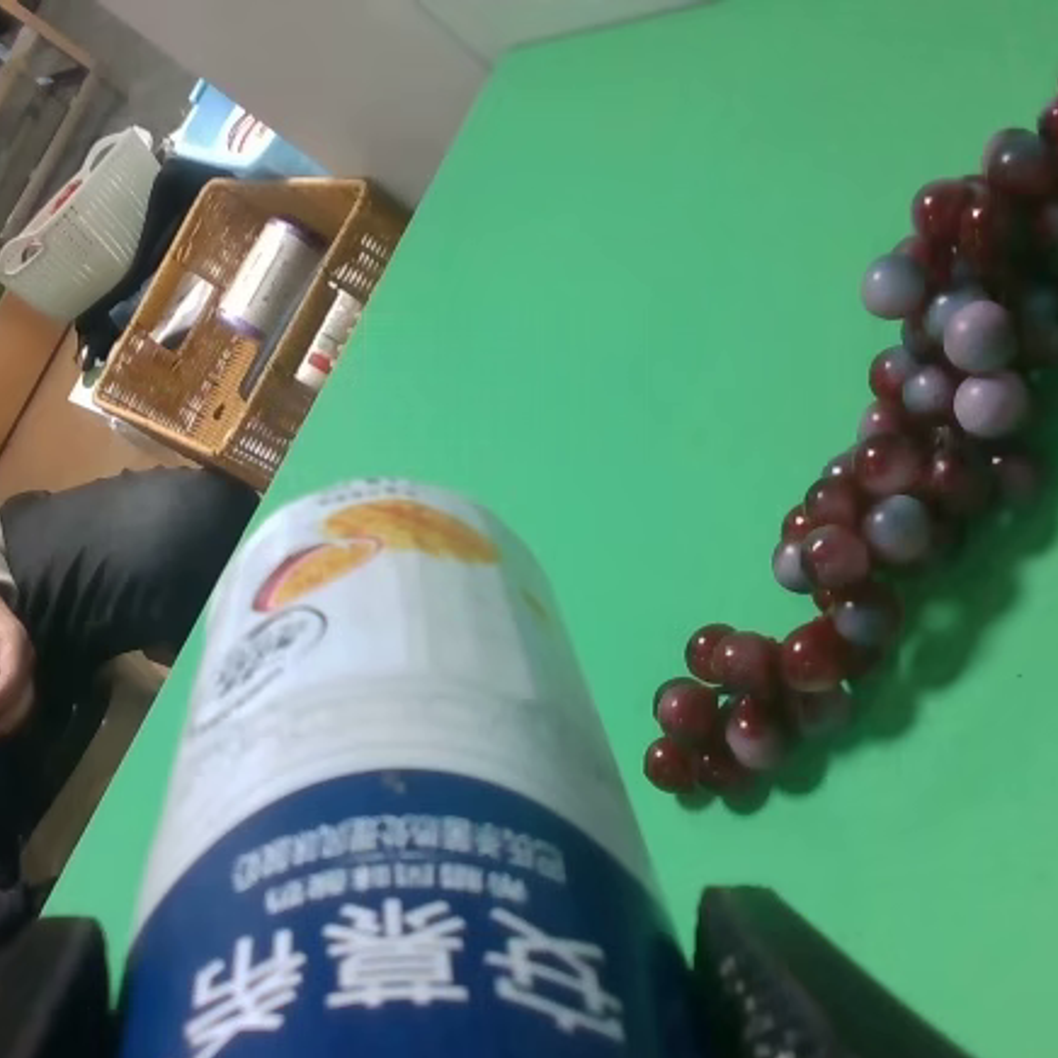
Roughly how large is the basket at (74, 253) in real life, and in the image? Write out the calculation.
Real size ≈ 19.2 cm
Edges: (26, 302), (154, 159)
Size in pixels = √((154 − 26)² + (302 − 159)²) = 192 px
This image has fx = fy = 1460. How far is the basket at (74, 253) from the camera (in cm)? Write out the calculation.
Depth = focal length × real size ÷ size in pixels = 1460 × 19.2 ÷ 192 = 146.0 cm
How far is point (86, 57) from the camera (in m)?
3.36
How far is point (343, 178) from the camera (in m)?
1.08
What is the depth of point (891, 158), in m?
0.51
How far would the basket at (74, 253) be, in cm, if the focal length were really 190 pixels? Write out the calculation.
Depth = focal length × real size ÷ size in pixels = 190 × 19.2 ÷ 192 = 19.0 cm
